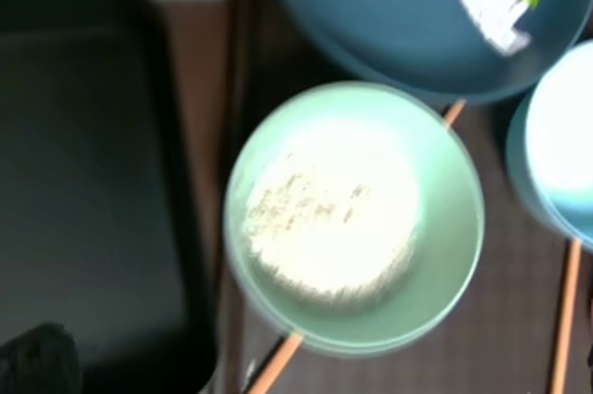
### Any idea how wide the mint-green bowl at x=347, y=110 is, in cm?
approx. 12.0 cm

### If I'm looking through this camera, how far away is the mint-green bowl at x=347, y=110, in cm?
approx. 27.6 cm

